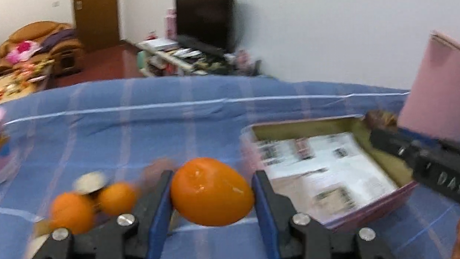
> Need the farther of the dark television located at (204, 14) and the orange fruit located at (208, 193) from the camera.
The dark television
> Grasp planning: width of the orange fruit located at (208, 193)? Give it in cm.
Roughly 4.0 centimeters
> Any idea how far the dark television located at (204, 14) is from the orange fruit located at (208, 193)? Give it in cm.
Roughly 175.8 centimeters
